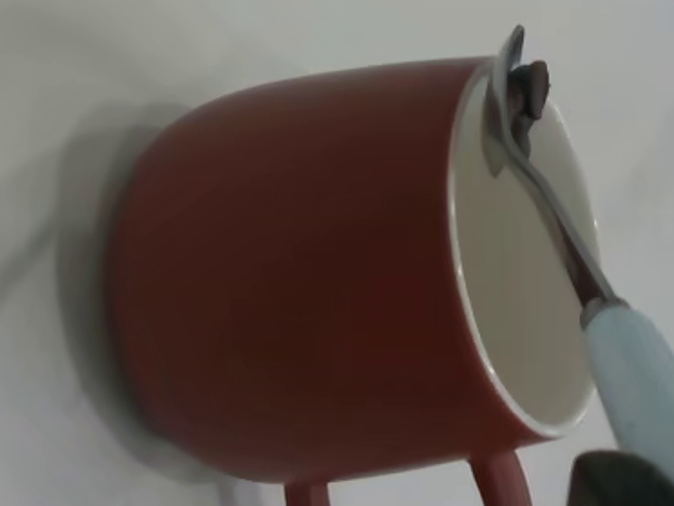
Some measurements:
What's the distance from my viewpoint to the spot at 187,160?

Around 9.0in.

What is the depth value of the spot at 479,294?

8.1in, roughly.

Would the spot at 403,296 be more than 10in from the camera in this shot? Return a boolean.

false

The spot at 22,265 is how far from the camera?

8.8in.

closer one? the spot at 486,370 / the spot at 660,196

The spot at 486,370.

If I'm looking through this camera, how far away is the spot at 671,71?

Around 26.9in.

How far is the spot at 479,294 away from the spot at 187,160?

They're about 2.6in apart.

